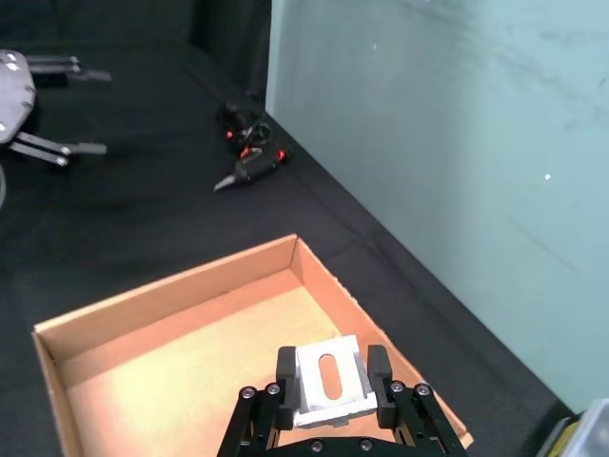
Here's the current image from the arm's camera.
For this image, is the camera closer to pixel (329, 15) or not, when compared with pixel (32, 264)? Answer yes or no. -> No.
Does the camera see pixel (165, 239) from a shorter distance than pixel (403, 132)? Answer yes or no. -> Yes.
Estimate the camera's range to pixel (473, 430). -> 281 millimetres.
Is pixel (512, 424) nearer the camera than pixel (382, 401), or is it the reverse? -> Pixel (382, 401).
